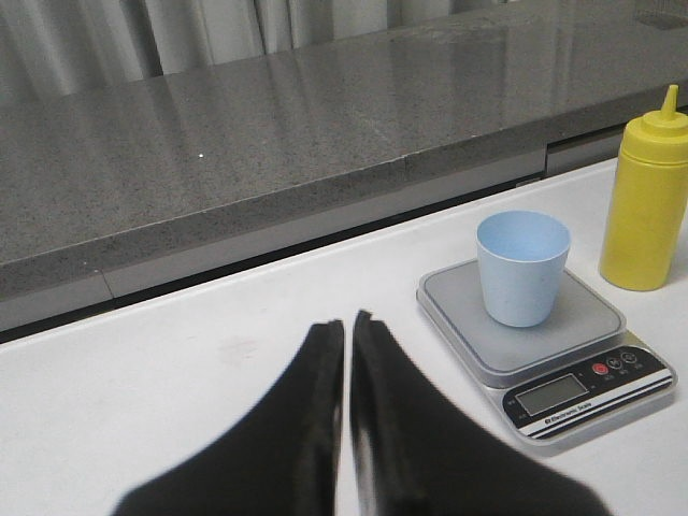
From the camera's view, is the claim 'the cup is not left of the bottle near (650,183)' mistaken?
a. yes
b. no
a.
With zero at the image's left edge, would a horizontal ruler reading at the cup exceed one at the bottle near (650,183)?
a. no
b. yes
a.
Moving sideways at a steady speed, the scale near (567,378) would exit the picture quickest by heading which way, left or right?
a. left
b. right
b.
